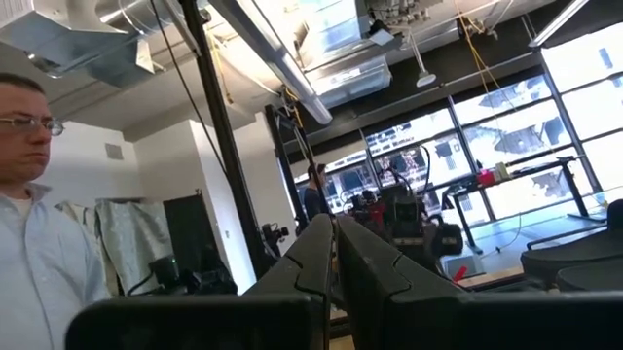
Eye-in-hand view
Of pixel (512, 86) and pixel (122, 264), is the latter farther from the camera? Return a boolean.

False

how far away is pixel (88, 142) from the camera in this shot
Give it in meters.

Its depth is about 3.69 metres.

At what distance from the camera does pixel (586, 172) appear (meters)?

4.07 metres, roughly.

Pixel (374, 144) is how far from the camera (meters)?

About 4.88 metres from the camera.

